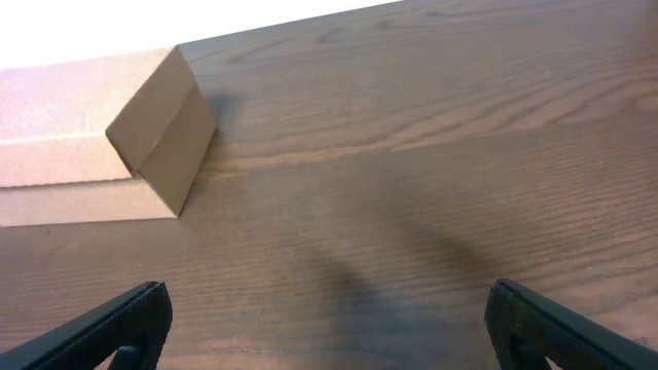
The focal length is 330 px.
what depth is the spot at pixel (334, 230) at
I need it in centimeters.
Approximately 26.3 centimeters.

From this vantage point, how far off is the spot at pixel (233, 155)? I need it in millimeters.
Around 346 millimeters.

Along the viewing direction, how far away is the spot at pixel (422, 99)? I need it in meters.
That's 0.358 meters.

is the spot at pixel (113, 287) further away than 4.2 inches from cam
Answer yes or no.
yes

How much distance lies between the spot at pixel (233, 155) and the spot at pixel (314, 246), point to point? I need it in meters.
approx 0.146 meters

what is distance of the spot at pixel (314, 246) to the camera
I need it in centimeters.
The camera is 25.7 centimeters from the spot at pixel (314, 246).

